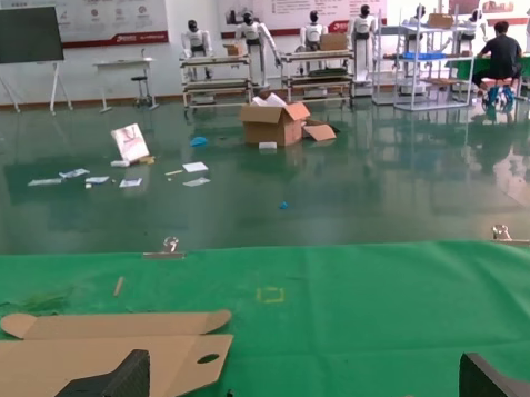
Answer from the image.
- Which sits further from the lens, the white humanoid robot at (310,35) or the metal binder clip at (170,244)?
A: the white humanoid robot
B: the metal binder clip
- A
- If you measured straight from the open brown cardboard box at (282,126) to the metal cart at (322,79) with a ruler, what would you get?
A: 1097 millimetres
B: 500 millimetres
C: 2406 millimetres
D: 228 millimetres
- C
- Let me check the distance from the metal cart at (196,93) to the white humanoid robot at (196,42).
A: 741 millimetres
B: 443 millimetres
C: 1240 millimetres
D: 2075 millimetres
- A
